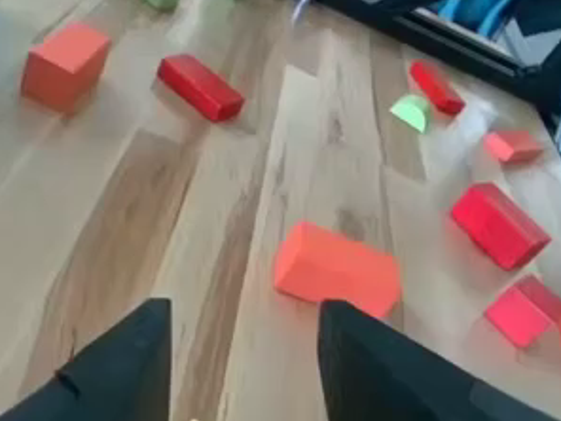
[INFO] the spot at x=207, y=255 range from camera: 13.0 in.
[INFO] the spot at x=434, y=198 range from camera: 19.5 in.
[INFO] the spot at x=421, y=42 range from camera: 29.8 in.
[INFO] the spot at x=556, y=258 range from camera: 20.2 in.
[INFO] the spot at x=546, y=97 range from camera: 30.8 in.
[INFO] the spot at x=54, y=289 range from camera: 10.6 in.
